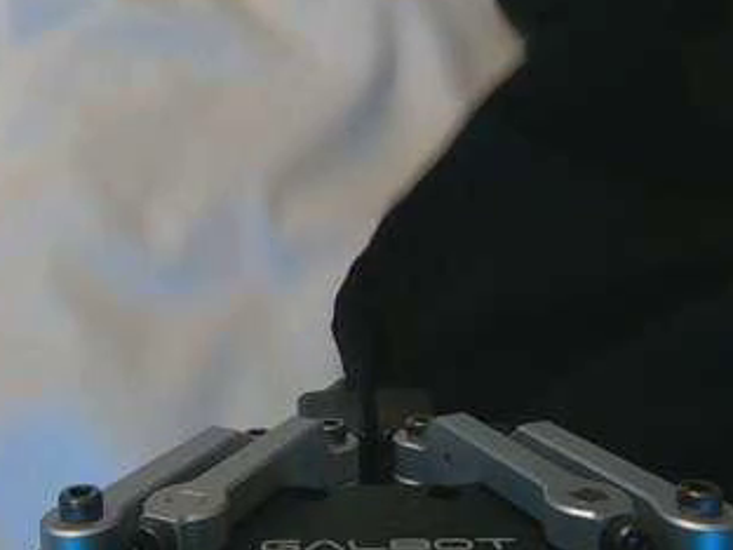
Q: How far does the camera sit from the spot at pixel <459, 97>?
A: 33.1 centimeters
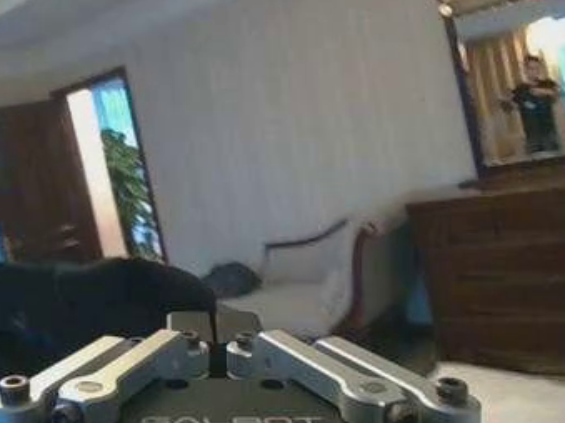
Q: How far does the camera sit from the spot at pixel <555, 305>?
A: 303.5 centimeters
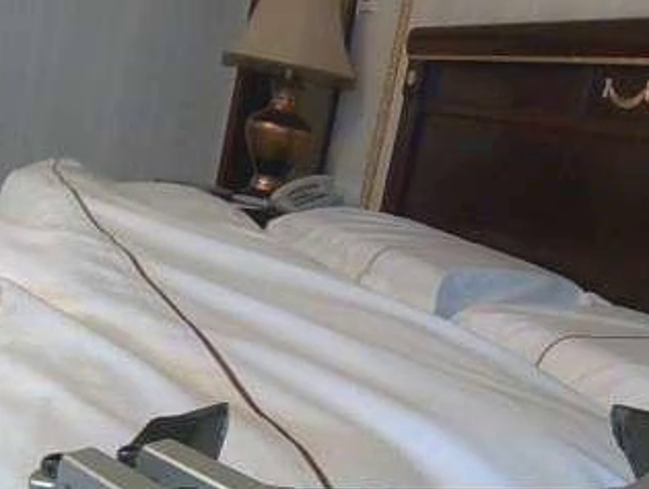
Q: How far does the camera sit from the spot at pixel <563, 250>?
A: 158.2 centimeters
